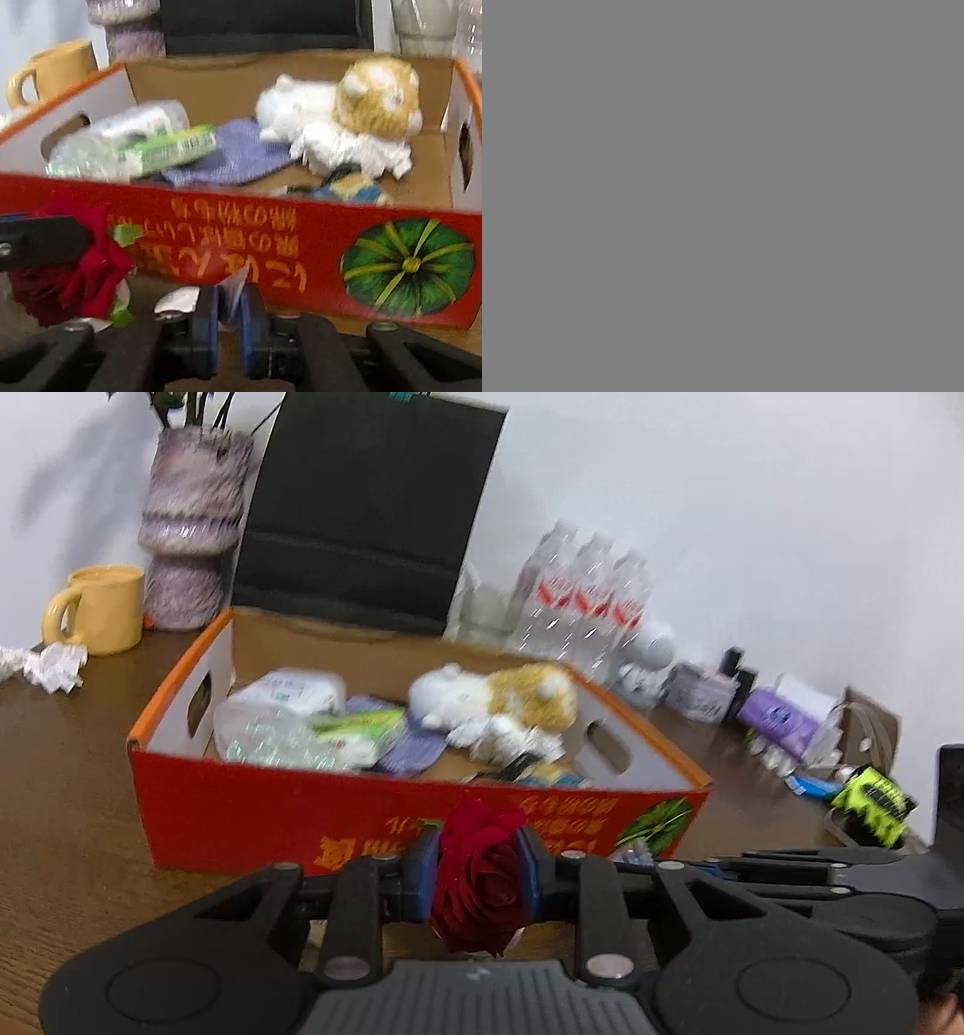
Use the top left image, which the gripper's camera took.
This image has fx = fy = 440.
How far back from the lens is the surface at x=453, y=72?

Roughly 12.8 inches.

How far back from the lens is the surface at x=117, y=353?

Roughly 3.0 inches.

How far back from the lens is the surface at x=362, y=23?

Roughly 18.1 inches.

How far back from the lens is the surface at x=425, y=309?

Roughly 7.5 inches.

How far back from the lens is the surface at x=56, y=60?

Roughly 20.9 inches.

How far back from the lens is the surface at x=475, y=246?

Roughly 6.4 inches.

